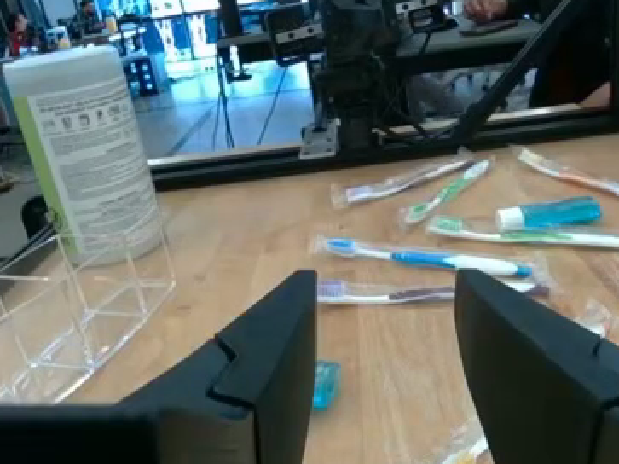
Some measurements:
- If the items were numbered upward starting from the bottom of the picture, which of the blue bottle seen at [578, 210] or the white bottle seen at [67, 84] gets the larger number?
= the white bottle
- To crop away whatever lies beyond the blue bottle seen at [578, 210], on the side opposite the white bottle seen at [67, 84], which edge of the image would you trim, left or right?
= right
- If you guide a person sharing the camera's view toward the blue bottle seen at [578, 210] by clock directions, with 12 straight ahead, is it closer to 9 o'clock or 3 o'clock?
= 3 o'clock
